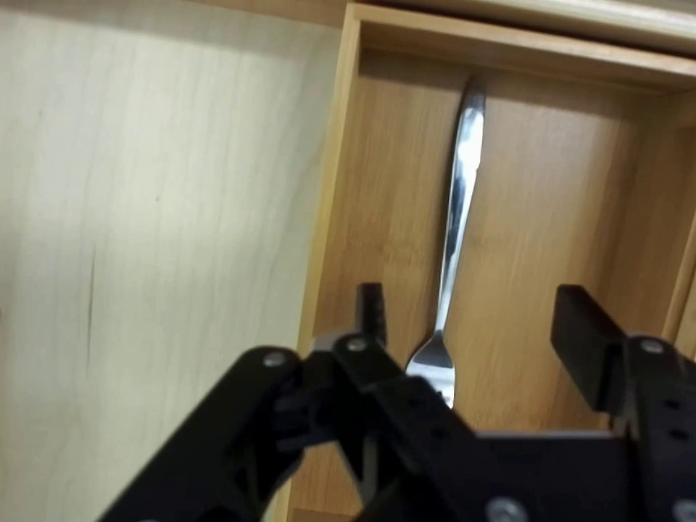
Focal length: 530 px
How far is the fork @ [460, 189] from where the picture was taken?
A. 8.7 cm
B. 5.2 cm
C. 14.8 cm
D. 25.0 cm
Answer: D.
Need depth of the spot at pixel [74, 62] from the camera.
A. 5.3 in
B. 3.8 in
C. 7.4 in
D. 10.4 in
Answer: D.
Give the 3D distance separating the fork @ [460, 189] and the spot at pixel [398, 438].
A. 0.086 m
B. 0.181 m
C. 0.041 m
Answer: B.
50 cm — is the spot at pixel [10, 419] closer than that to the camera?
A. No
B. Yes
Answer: B.
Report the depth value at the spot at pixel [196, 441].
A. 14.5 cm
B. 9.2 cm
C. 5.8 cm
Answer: B.
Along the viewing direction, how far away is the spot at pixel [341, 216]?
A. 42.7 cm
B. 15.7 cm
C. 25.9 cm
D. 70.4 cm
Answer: C.
